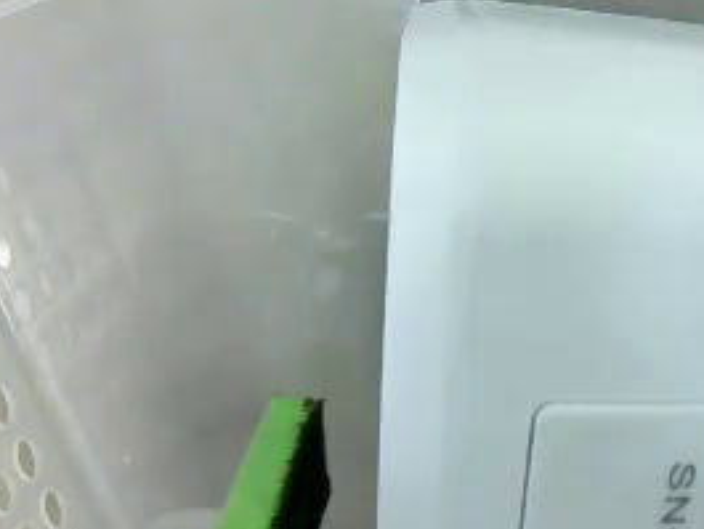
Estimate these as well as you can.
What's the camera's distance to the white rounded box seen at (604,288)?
9.4 cm

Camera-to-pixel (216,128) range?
16.8 cm

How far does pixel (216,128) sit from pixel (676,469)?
10.1 cm

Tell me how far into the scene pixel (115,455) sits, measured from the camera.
19.4 cm

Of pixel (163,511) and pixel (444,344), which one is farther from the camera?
pixel (163,511)

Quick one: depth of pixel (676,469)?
10.2 cm

